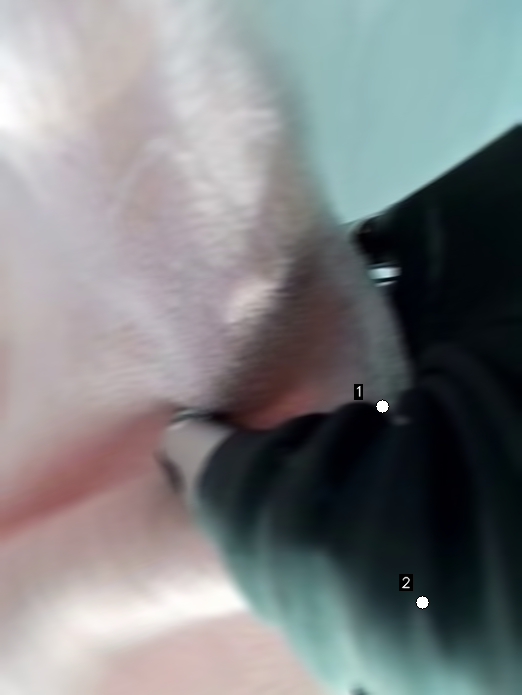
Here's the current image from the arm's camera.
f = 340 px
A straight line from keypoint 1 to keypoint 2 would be 7 cm long.
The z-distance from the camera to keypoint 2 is 4 cm.
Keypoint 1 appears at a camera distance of 10 cm.
